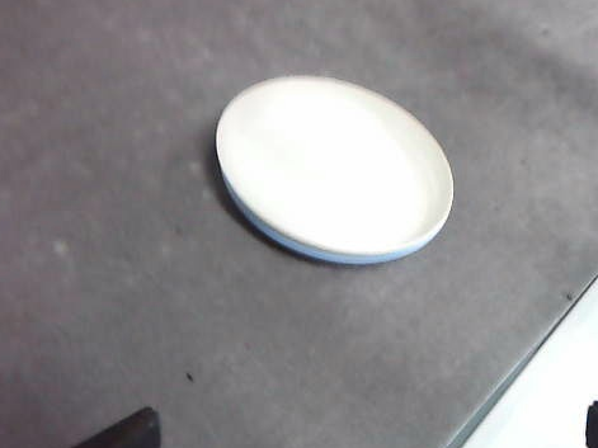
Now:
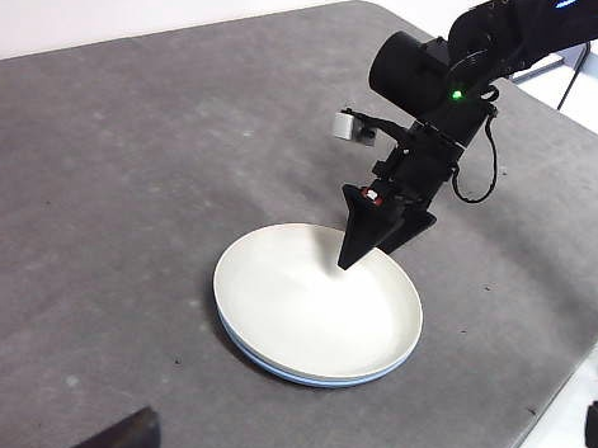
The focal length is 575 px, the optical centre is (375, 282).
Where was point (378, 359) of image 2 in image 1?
[403, 236]
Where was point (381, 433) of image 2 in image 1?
[404, 314]
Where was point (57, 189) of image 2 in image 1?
[33, 31]
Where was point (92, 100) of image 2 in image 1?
out of view
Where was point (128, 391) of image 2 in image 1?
[124, 261]
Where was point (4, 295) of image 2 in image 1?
out of view
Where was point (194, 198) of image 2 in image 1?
[191, 47]
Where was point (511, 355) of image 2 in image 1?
[547, 236]
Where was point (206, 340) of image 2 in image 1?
[209, 208]
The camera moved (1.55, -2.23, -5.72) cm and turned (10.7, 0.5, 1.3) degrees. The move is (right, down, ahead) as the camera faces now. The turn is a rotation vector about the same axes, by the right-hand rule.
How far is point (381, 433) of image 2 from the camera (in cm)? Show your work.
In image 1: (404, 314)
Lens distortion: small
Without the rotation = (404, 314) rotated by (-10.7, -0.5, -1.3) degrees = (402, 423)
Disparity in x = 402 - 381 = 21 px
Pixels from centre = 402 - 375 = 27 px
Depth = (focal length * move right - pixels from centre * move ahead) / disparity = (575 * 1.55 - 27 * (-5.72)) / 21 = (891.25 - (-154.44)) / 21 = 1045.69 / 21 = 49.8 cm
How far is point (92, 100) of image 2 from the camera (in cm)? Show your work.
In image 1: out of view, so can't triangulate
Estimated depth ≈ 73.4 cm
